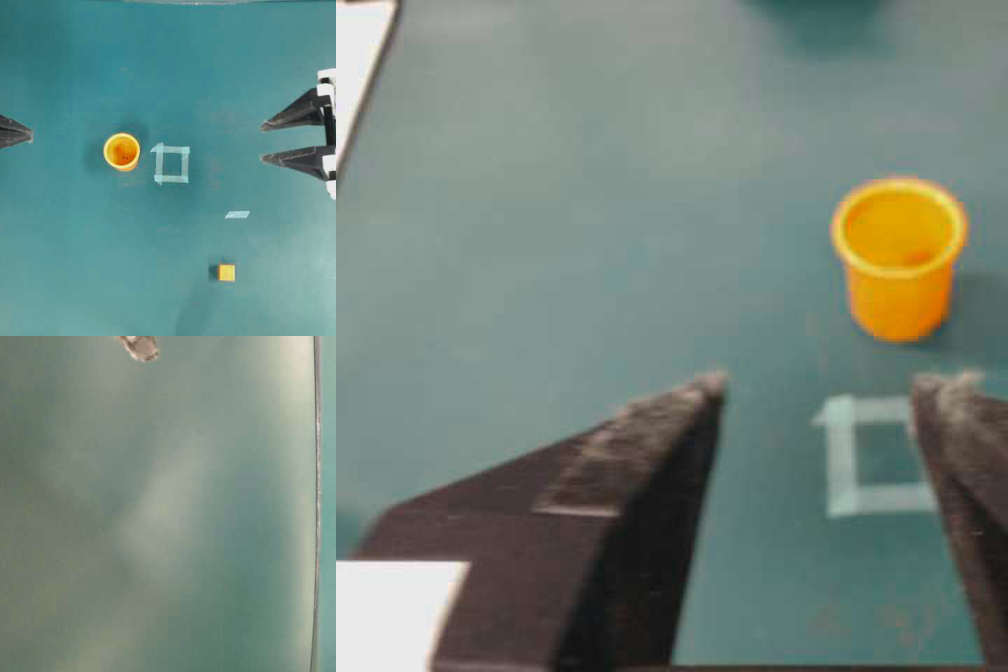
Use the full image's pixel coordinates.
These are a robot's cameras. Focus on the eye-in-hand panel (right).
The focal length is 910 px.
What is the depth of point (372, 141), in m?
0.55
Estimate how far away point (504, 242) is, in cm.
49.8
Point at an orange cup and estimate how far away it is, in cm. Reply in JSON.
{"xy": [897, 258], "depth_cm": 44.7}
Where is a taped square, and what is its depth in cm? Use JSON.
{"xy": [868, 454], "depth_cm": 40.8}
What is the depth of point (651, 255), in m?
0.48
